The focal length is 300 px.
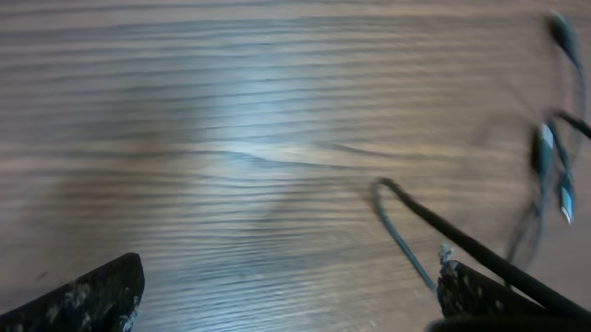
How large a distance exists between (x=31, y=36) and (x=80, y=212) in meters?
0.09

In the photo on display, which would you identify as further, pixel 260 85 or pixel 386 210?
pixel 386 210

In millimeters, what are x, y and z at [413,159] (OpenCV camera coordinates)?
(87, -6, 223)

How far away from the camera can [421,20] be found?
0.713 feet

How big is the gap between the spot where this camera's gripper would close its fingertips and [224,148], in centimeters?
10.2

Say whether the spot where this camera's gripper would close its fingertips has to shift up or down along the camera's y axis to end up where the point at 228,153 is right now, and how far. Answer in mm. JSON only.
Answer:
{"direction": "up", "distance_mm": 41}

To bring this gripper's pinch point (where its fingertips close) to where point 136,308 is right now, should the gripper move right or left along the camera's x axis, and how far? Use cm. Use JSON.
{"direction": "left", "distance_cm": 4.9}

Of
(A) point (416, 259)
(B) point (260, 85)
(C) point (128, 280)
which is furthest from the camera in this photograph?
(A) point (416, 259)

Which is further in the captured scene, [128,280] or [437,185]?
[437,185]

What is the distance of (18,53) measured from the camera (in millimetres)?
143

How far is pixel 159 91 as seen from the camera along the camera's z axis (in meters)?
0.16

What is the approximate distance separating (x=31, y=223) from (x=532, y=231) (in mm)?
372

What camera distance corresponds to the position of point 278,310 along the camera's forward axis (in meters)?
0.20

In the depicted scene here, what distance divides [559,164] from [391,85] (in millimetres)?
199

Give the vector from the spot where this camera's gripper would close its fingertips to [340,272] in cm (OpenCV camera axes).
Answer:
(3.1, 4.0, 11.4)

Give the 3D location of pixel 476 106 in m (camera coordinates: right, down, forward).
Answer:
(0.146, -0.049, 0.240)

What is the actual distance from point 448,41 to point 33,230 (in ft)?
0.95

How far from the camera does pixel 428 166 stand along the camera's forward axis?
228 millimetres

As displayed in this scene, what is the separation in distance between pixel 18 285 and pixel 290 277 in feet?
0.47

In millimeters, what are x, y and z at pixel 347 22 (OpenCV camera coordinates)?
(34, -96, 198)

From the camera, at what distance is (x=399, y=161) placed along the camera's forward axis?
0.22 m

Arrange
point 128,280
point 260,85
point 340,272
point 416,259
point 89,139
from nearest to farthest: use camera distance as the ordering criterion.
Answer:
point 128,280 < point 89,139 < point 260,85 < point 340,272 < point 416,259

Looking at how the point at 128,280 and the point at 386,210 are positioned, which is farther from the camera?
the point at 386,210

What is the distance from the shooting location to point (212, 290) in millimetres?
181

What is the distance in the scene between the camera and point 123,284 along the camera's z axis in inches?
3.30

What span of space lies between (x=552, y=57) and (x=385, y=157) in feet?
0.65

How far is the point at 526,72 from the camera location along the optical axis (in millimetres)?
257
